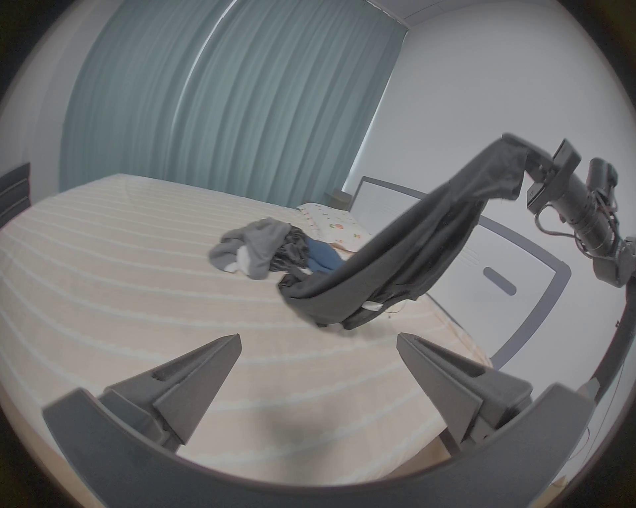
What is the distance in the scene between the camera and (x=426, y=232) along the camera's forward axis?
0.197 meters

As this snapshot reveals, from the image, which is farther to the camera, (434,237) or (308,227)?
(308,227)

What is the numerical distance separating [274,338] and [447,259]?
0.330 metres

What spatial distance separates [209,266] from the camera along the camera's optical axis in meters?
0.420

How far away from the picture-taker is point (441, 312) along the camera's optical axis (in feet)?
2.010

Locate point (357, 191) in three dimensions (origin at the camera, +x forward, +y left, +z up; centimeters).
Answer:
(143.1, -35.1, 54.2)

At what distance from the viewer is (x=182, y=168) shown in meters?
1.155

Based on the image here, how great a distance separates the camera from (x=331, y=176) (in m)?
1.670

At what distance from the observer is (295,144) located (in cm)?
137.6

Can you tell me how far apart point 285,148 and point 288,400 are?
1.658 m

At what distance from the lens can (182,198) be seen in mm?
764

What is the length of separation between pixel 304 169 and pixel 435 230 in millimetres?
1573

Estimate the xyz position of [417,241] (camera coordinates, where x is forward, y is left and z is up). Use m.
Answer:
(0.205, -0.131, 0.016)

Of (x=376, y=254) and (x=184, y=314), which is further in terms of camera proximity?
(x=184, y=314)

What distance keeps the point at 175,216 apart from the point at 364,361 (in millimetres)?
817

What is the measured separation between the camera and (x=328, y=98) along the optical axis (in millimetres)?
1222

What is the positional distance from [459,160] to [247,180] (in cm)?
155.8

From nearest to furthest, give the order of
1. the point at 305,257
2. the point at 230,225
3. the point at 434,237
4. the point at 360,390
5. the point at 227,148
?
the point at 434,237, the point at 360,390, the point at 305,257, the point at 230,225, the point at 227,148

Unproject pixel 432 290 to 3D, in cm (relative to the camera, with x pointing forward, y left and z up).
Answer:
(69.7, -53.8, -17.3)

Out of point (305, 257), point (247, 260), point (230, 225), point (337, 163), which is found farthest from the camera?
point (337, 163)

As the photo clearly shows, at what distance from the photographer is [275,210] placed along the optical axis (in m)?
1.129

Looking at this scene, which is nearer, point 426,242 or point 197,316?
point 426,242

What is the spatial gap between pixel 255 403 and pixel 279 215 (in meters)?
1.005
